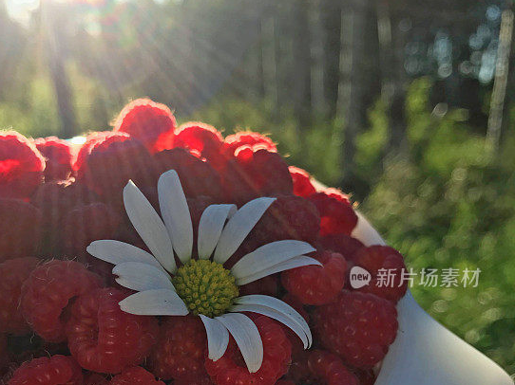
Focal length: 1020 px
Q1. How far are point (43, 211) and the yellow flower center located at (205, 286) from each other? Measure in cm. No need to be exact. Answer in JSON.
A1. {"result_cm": 4}

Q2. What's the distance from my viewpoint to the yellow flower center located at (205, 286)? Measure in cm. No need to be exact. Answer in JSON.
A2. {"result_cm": 21}

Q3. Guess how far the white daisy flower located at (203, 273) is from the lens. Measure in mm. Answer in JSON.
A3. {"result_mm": 208}

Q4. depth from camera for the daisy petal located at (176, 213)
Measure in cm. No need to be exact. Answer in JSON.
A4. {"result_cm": 21}

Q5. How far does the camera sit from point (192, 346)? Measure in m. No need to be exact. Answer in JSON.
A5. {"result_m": 0.20}

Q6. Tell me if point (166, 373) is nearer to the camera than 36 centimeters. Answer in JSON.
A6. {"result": true}

